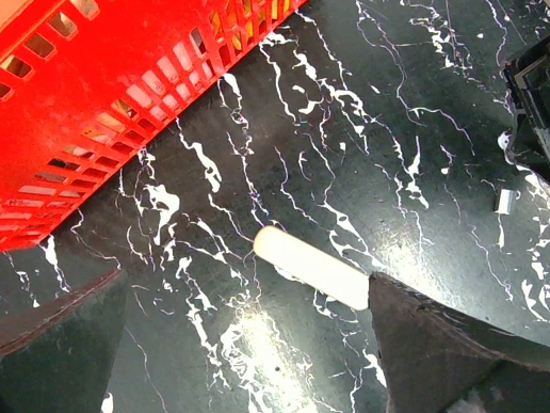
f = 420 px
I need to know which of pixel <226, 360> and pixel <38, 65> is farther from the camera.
Pixel <226, 360> is deeper.
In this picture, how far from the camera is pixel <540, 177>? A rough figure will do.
Depth: 0.33 metres.
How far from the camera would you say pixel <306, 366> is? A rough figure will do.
0.36 metres or so.
